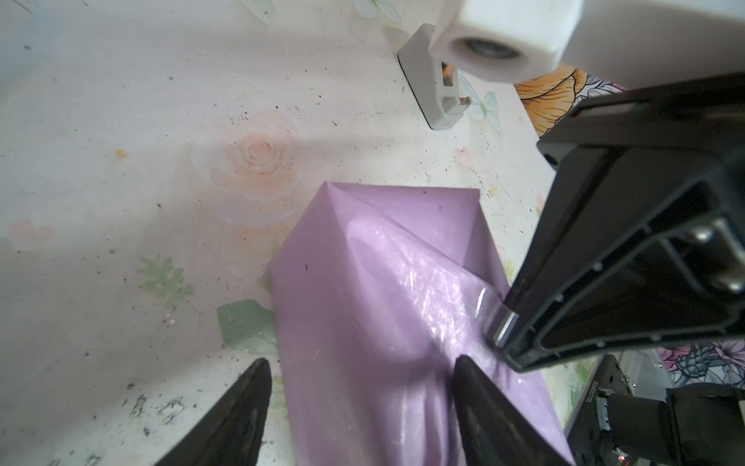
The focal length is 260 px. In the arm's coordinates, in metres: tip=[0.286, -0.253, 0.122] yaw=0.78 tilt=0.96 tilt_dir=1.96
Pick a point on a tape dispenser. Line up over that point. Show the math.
Tape dispenser: pixel (431, 92)
Going straight down, the gripper lands at: (361, 375)
Gap right in the image ~ 0.152 m
Gap up in the image ~ 0.290 m
Image right, in the arm's axes = (cos(yaw), sin(yaw)) = (cos(0.78), sin(0.78)) = (0.711, 0.703)
Image up, in the arm's axes = (-sin(yaw), cos(yaw)) = (-0.703, 0.711)
Move = gap right * image right + gap up * image up = 0.152 * (0.711, 0.703) + 0.290 * (-0.703, 0.711) = (-0.096, 0.313) m
New position = tip + move = (0.286, -0.253) + (-0.096, 0.313) = (0.190, 0.060) m
Length of the move = sqrt((-0.096)**2 + 0.313**2) = 0.327 m
Lined up already (within 0.02 m)? 0.327 >= 0.02, so no
